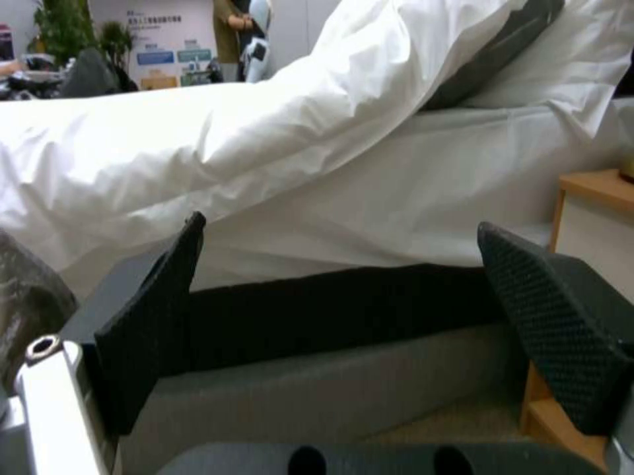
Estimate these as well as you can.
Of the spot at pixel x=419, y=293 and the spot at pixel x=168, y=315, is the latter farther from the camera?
No
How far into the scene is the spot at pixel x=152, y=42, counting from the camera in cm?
485.7 centimeters
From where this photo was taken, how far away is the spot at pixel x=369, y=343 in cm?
60.0 centimeters
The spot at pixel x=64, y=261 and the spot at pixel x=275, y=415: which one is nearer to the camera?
The spot at pixel x=64, y=261
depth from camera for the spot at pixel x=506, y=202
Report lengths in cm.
53.2 centimeters
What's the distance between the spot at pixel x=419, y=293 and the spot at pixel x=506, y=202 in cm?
18.4 centimeters
